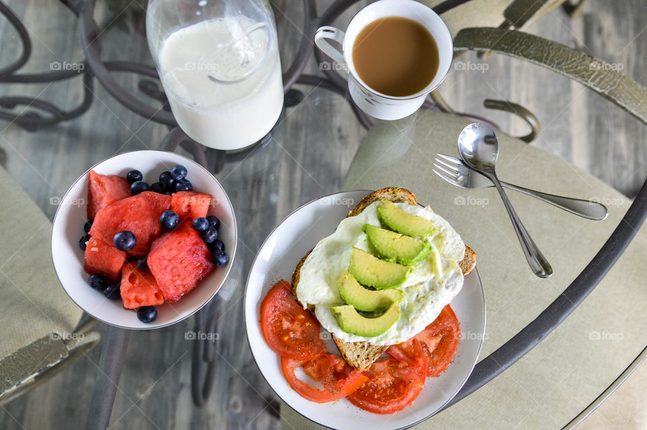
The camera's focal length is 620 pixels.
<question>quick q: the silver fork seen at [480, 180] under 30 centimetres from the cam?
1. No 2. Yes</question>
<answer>1. No</answer>
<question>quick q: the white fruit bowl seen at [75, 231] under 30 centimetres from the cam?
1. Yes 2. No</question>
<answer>2. No</answer>
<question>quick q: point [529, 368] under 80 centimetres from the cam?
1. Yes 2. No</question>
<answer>1. Yes</answer>
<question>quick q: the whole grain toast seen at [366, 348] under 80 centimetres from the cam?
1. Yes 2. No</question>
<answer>1. Yes</answer>
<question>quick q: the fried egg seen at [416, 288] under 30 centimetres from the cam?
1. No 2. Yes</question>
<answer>1. No</answer>
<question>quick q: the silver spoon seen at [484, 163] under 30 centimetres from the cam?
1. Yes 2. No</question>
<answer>2. No</answer>
